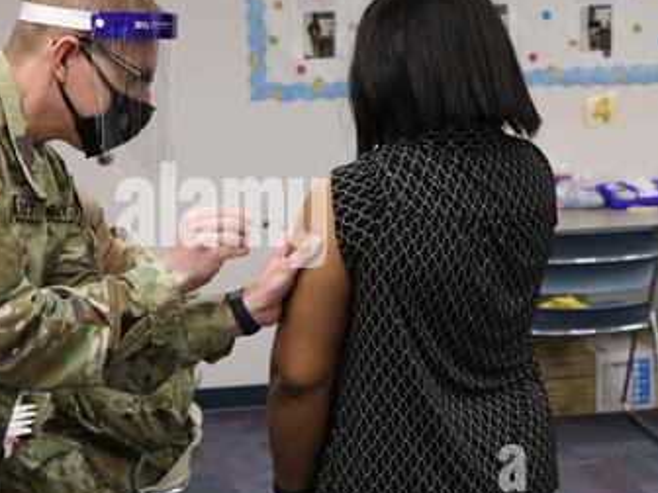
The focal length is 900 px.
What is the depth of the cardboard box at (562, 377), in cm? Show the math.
Opposite edges: (565, 337), (565, 417)
Actual size ≈ 30.5 cm
Size in pixels = 417 - 337 = 80 px
Depth = focal length · actual size / size in pixels = 900 · 30.5 / 80 = 343.1 cm
